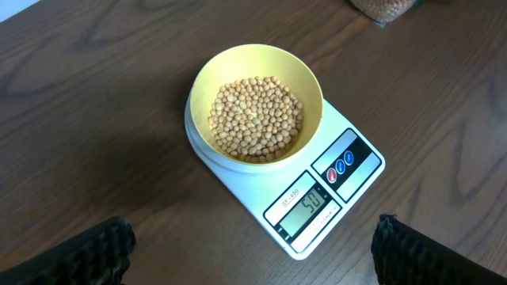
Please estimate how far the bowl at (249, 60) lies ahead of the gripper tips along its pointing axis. approx. 8.1 inches
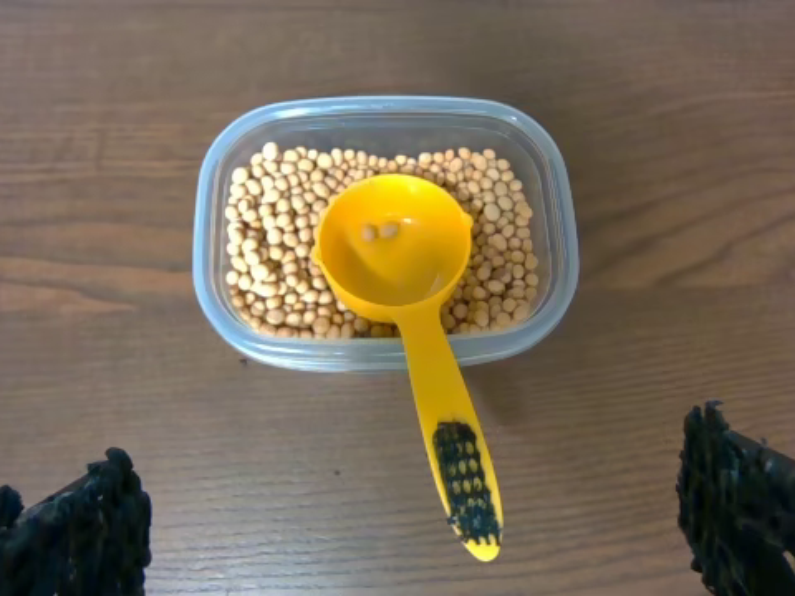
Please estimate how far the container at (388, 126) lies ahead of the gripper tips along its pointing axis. approx. 7.4 inches
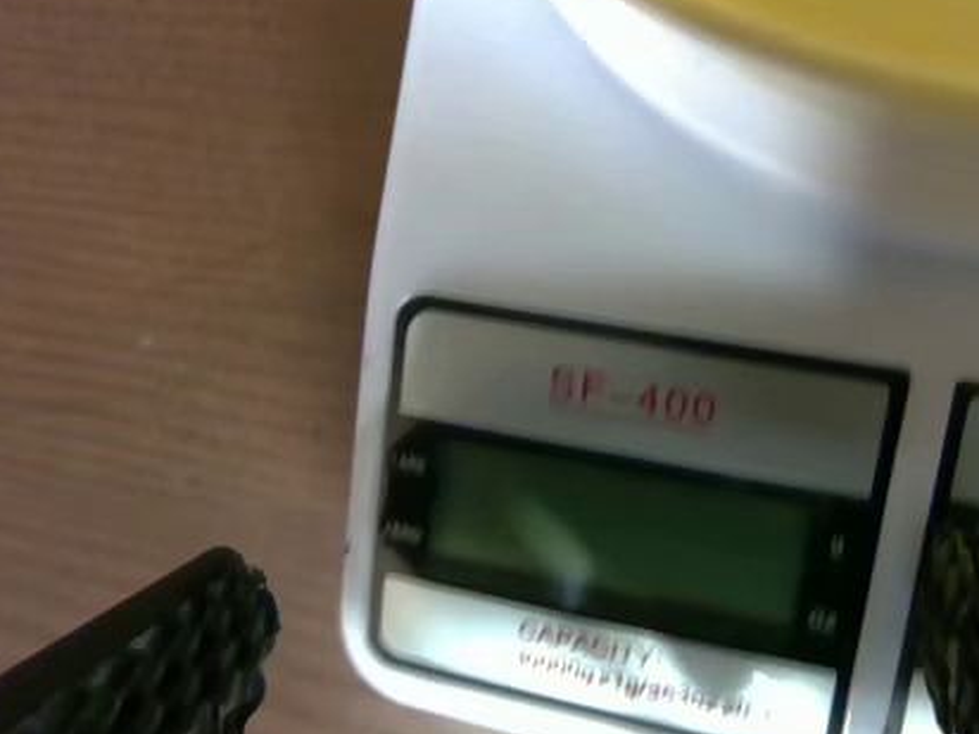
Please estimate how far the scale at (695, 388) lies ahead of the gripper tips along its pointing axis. approx. 0.6 inches
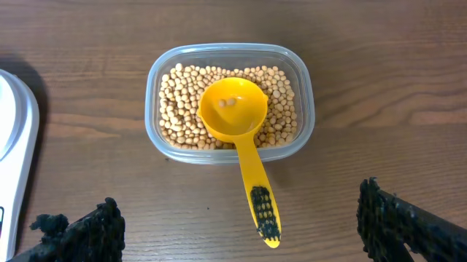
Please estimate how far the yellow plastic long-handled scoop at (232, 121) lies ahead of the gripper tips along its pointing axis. approx. 6.2 inches
